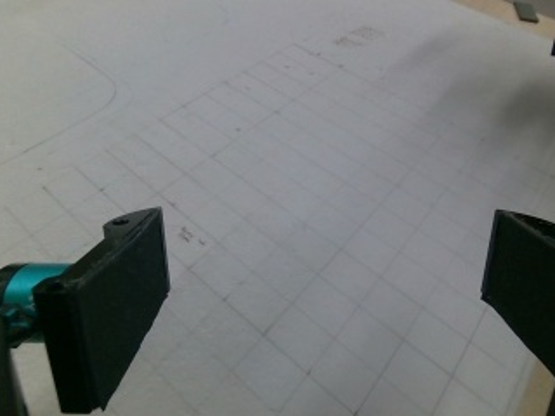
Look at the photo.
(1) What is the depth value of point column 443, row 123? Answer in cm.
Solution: Around 26.4 cm.
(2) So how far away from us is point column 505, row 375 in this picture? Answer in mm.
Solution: Estimated at 162 mm.
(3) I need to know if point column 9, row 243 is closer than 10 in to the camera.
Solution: yes
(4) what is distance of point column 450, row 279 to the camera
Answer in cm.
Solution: It's about 18.9 cm away.
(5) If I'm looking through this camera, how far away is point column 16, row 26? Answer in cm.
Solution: Point column 16, row 26 sits about 30.0 cm away.
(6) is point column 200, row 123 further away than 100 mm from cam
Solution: yes
